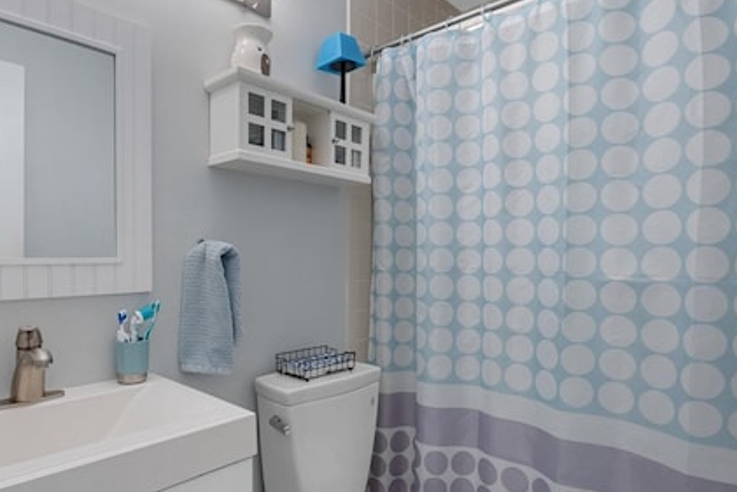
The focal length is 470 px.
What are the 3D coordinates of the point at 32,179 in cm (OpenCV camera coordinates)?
(-72, -14, 94)

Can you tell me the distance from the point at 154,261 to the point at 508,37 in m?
1.17

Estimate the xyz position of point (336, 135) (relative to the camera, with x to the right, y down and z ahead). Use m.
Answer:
(-0.11, -0.34, 1.47)

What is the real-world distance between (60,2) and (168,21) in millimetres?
257

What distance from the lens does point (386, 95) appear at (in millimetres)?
1682

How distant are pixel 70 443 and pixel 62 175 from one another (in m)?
0.57

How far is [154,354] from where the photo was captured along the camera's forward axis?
3.65ft

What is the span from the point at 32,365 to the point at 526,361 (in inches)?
48.8

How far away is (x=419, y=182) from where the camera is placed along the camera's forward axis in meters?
1.60

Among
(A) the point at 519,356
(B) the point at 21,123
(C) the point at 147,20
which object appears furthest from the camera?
(A) the point at 519,356

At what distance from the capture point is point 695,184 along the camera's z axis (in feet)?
3.86

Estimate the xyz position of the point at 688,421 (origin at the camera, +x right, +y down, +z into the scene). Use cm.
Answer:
(73, 41, 117)

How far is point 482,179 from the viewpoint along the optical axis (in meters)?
1.48

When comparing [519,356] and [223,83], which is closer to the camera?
[223,83]

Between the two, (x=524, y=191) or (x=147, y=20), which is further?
(x=524, y=191)

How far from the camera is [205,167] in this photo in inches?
48.9

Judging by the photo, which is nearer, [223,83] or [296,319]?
[223,83]

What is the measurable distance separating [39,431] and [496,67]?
1484 millimetres

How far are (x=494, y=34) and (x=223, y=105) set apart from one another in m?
0.82

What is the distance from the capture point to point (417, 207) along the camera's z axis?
160 cm

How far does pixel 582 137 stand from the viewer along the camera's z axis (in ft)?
4.34

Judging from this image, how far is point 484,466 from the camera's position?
4.81 ft

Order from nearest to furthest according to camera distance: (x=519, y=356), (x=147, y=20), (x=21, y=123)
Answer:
(x=21, y=123), (x=147, y=20), (x=519, y=356)
